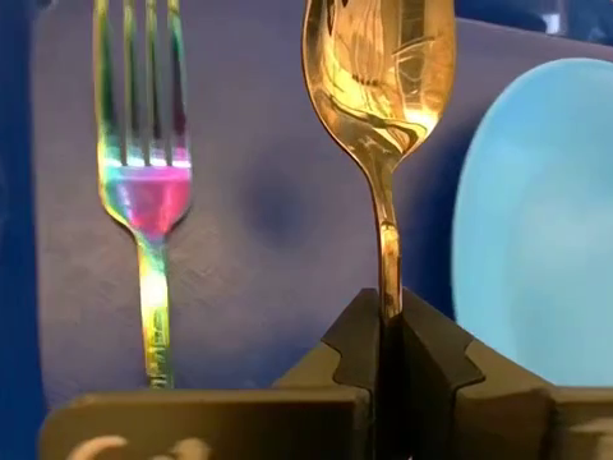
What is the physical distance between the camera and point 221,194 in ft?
0.470

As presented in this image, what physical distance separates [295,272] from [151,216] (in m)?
0.049

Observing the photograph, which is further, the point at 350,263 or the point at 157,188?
the point at 350,263

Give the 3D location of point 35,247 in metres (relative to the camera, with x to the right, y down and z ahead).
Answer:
(-0.073, 0.005, 0.118)

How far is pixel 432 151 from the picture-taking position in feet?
0.579

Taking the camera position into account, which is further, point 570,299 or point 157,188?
point 570,299

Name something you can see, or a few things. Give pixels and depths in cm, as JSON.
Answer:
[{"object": "fork", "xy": [146, 192], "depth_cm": 13.0}, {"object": "spoon", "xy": [378, 77], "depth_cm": 9.5}]

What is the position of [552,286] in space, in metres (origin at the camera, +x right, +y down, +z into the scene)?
(0.111, 0.026, 0.176)

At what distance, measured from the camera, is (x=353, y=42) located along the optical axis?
0.309 ft

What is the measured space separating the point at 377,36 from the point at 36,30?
4.28 inches

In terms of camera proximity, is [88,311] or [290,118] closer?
[88,311]

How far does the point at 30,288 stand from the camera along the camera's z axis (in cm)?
11.5

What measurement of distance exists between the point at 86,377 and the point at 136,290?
2.6 cm

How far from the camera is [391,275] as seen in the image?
9.4cm

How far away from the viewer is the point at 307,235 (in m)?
0.150

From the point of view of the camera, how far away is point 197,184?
0.464 ft

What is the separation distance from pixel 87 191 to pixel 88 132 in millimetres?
19

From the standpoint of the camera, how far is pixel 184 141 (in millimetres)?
139
